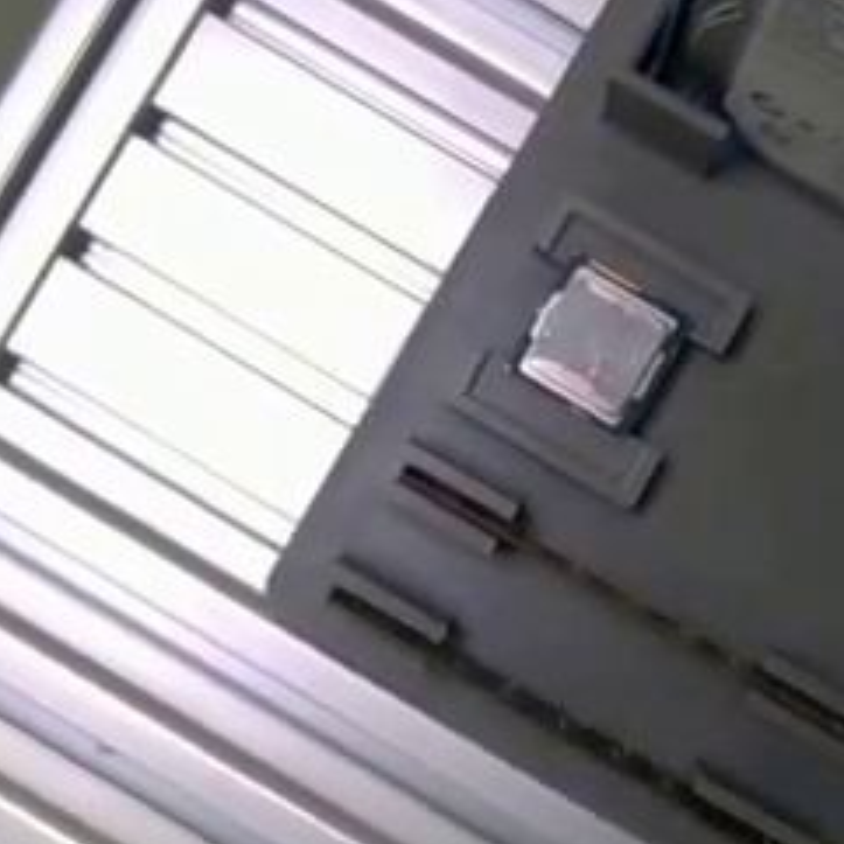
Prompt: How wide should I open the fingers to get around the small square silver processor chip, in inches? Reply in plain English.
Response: About 1.4 in.

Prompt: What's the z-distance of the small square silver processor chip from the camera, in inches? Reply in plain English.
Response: Close to 14.2 in.

